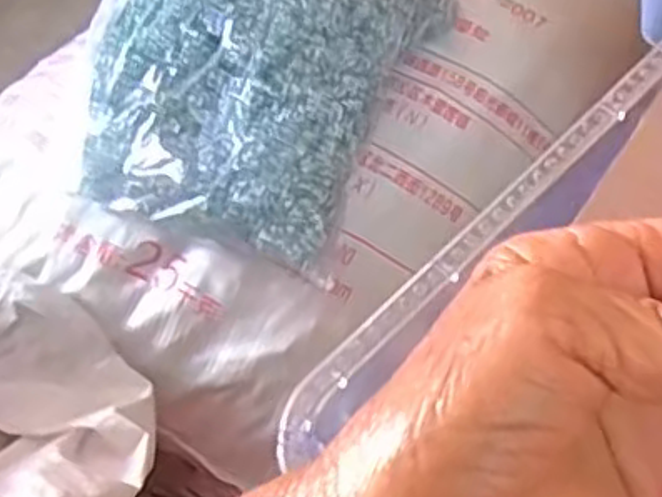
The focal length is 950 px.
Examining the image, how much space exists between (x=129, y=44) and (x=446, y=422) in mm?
418

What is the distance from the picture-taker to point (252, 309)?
1.757 ft

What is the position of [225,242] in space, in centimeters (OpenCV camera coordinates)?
(-5.6, -0.3, 52.2)

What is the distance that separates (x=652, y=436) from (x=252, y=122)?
33.6cm

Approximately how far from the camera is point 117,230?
0.552 m

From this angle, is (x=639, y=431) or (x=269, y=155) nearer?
(x=639, y=431)

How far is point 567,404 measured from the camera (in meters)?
0.187

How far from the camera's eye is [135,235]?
54.9 cm

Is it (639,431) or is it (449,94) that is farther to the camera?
(449,94)

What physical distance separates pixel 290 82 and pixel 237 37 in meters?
0.042

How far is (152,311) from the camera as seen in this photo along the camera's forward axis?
542 millimetres

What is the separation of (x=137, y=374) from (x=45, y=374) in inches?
2.32

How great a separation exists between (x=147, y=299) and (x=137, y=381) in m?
0.047

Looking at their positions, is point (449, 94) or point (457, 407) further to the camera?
point (449, 94)

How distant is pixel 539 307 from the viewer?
7.35 inches

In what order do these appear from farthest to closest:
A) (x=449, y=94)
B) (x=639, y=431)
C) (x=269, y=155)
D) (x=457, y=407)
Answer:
(x=449, y=94) → (x=269, y=155) → (x=639, y=431) → (x=457, y=407)

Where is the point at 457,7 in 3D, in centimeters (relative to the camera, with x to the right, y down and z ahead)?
(8.4, -15.8, 62.8)

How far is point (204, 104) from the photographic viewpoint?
20.76 inches

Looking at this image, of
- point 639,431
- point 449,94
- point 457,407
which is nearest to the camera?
point 457,407

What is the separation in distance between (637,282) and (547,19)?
468 mm

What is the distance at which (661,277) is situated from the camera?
0.716 feet

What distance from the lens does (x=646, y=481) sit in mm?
215

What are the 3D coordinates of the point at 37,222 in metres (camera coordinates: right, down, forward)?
(-0.171, -0.015, 0.570)
